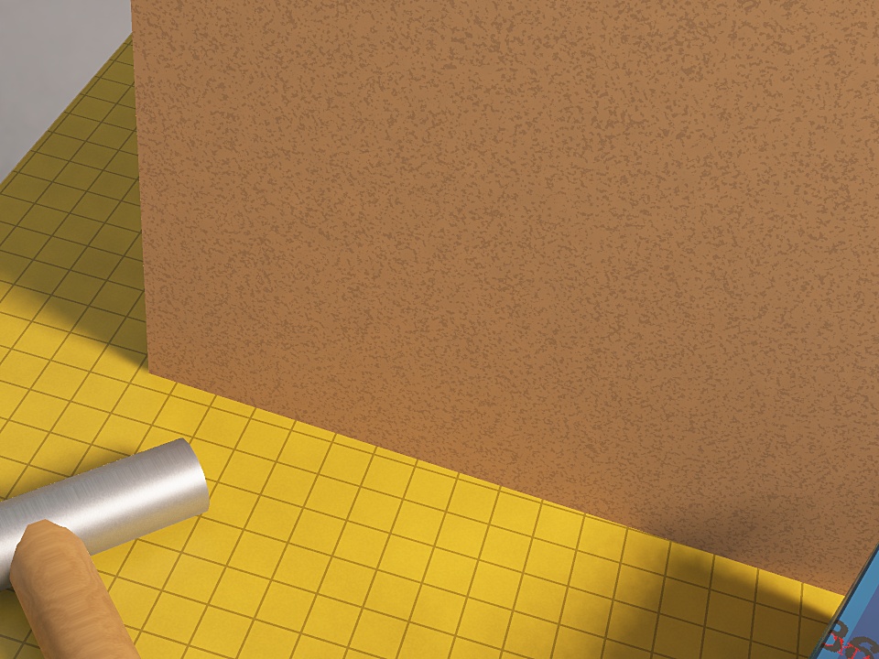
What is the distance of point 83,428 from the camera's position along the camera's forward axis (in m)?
0.464

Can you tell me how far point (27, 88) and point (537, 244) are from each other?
1.496 m

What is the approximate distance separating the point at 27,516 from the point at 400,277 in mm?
139

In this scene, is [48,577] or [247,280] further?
[247,280]

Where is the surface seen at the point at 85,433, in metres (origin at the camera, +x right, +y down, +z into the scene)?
(-0.127, 0.037, 0.463)

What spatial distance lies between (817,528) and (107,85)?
1.257ft

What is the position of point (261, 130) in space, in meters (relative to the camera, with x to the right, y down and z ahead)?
(-0.054, -0.061, 0.393)

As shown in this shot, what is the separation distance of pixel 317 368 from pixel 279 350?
0.015 meters

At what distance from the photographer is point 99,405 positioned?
473 mm

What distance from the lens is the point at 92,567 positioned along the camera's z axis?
401mm

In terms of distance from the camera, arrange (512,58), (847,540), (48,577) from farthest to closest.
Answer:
(847,540)
(48,577)
(512,58)

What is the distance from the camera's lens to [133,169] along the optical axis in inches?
22.48

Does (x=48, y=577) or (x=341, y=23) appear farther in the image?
(x=48, y=577)

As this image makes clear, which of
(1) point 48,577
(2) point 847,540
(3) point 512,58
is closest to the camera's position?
(3) point 512,58

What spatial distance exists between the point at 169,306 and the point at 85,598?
0.115 m

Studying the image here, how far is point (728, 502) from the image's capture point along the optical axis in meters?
0.440

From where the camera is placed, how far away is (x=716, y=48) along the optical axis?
0.331 meters

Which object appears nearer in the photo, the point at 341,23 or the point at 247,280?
the point at 341,23

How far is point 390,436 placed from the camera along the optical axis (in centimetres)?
47.0

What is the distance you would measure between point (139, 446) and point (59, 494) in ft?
0.178

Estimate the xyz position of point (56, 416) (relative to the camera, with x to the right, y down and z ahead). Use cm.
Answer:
(-13.9, 3.2, 46.7)

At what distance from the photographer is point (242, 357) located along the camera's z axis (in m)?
0.465

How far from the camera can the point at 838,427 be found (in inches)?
15.88
